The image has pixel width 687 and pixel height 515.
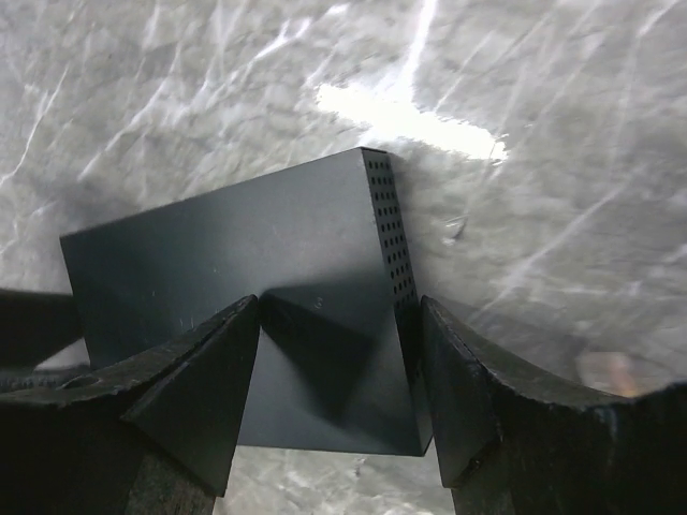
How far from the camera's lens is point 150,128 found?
19.5 centimetres

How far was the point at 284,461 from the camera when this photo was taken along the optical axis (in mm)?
191

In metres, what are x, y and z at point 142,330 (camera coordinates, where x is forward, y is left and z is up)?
(0.181, 0.090, -0.033)

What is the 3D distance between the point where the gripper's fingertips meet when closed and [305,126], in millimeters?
70

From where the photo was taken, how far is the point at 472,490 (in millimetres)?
83

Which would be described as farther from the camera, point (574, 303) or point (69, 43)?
point (69, 43)

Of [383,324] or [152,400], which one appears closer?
[152,400]

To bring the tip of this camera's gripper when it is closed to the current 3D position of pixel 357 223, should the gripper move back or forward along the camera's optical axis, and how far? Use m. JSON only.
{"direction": "back", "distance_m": 0.019}

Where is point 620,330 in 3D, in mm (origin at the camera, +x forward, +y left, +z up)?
(127, -82, -23)

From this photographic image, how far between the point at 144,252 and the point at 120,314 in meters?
0.03

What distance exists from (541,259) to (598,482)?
9.7 centimetres

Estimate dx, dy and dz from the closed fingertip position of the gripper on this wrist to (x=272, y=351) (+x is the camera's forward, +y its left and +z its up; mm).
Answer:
(2, 23, -16)

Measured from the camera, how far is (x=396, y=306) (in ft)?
0.43

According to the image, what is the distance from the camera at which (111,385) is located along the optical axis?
0.235 feet

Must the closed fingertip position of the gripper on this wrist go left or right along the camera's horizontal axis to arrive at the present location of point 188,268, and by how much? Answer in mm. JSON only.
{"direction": "left", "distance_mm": 58}

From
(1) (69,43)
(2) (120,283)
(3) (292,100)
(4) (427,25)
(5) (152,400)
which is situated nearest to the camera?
(5) (152,400)

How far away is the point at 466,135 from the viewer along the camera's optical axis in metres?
0.14

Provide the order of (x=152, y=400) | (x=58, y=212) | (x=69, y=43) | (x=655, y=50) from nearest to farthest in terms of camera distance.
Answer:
(x=152, y=400) → (x=655, y=50) → (x=69, y=43) → (x=58, y=212)

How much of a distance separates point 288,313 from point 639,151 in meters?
0.12

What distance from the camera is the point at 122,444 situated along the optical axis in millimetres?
63

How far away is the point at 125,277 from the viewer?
181 millimetres

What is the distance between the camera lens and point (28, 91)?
9.03 inches

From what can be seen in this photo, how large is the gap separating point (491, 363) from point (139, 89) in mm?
194

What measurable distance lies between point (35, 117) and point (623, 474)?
292mm

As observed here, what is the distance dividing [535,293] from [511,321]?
0.01m

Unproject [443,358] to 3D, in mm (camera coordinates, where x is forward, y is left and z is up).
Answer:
(106, -23, -26)

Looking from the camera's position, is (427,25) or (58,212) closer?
(427,25)
